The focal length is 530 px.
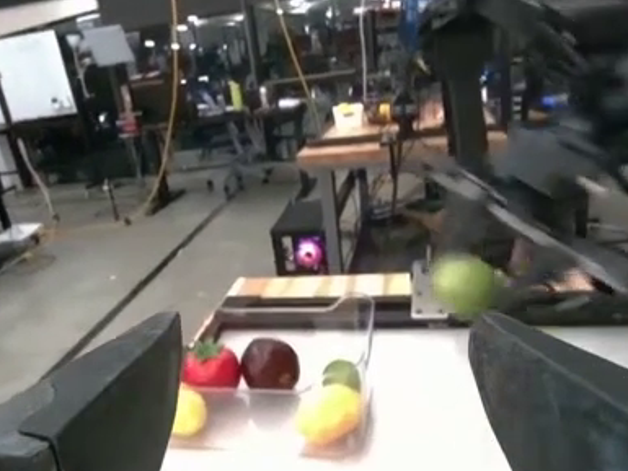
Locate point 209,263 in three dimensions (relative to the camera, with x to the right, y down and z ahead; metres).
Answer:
(-0.673, 0.178, 3.344)

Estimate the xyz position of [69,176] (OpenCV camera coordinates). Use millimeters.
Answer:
(-2325, -558, 4860)

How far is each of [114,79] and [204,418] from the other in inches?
175.46

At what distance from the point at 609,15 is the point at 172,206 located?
460.0 cm

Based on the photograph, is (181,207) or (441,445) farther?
(181,207)

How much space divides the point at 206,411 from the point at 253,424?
0.179 feet

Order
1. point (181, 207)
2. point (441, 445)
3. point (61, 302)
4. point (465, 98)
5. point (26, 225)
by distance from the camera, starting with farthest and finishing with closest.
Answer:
point (181, 207) > point (26, 225) > point (61, 302) > point (465, 98) > point (441, 445)

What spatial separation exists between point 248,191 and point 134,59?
4.906ft

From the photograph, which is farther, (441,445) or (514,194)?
(441,445)

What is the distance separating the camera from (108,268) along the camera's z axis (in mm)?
3468

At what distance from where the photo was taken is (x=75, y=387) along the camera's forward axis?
0.069 m

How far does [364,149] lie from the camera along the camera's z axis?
77.71 inches

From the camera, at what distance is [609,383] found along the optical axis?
75 mm

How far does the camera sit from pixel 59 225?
14.794ft

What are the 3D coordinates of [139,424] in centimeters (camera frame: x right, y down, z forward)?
(-2.7, 2.9, 7.9)

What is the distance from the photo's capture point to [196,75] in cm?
447.8

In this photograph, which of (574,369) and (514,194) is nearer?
(574,369)

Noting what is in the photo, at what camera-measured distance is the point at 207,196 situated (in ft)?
16.119

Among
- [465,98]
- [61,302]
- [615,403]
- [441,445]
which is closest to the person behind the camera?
[615,403]

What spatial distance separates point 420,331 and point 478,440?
215 millimetres

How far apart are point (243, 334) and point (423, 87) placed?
5.545ft

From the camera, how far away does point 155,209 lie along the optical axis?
4.684m

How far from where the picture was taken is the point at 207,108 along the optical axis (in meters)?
4.325
